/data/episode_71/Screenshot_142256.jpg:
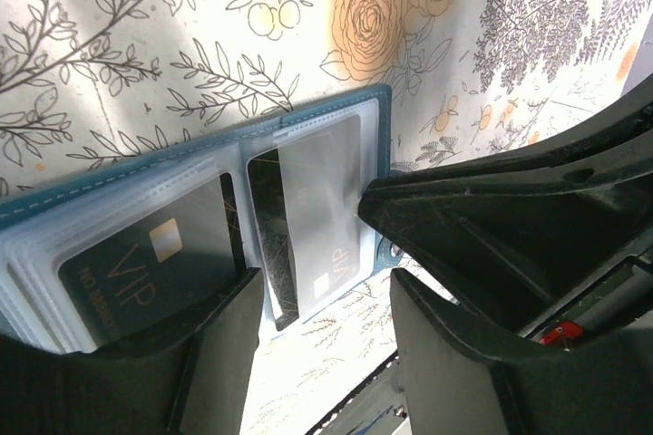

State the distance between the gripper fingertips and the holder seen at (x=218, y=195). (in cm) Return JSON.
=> {"value_cm": 4.9}
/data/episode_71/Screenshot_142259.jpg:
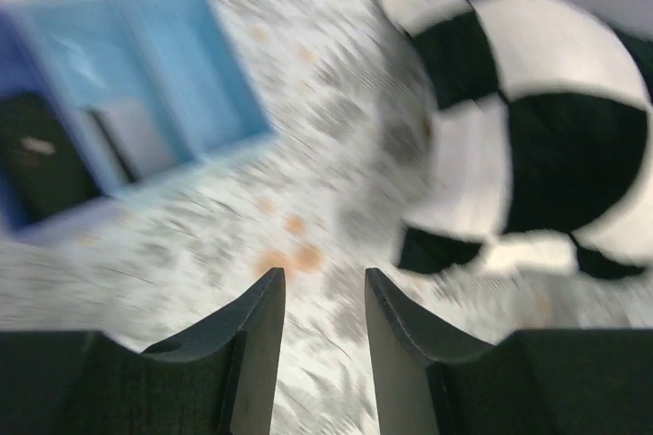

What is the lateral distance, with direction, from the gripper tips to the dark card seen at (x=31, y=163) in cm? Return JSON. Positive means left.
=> {"left_cm": 25.2}
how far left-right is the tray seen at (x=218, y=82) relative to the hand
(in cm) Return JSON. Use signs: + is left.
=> {"left_cm": 11.9}
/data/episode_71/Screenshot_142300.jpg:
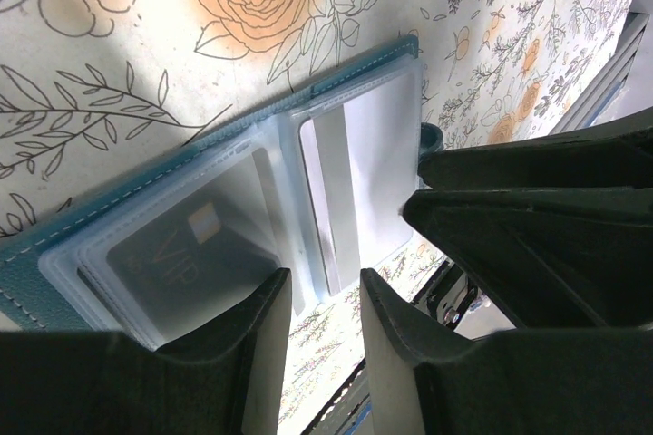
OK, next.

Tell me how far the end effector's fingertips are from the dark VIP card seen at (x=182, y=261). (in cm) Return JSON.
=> {"value_cm": 5.6}
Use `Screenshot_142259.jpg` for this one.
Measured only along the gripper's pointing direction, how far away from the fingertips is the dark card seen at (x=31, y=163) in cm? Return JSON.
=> {"value_cm": 16.5}
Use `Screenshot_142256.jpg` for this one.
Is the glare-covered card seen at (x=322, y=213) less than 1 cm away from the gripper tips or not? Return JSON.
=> {"value": false}
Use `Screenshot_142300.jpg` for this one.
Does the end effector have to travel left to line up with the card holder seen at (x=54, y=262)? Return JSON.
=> {"value": true}
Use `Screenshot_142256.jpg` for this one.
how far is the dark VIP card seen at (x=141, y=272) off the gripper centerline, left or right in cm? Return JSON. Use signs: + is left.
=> {"left_cm": 5.6}
